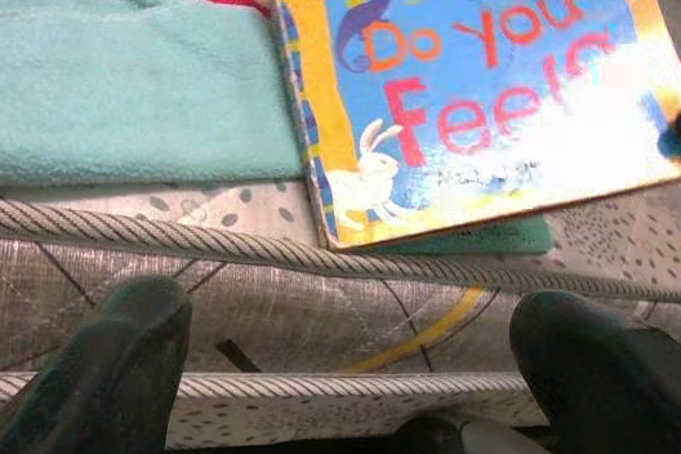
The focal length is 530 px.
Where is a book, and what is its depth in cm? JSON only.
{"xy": [468, 93], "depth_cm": 23.8}
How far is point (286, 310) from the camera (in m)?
0.225
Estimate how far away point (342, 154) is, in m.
0.240
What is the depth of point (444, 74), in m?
0.242
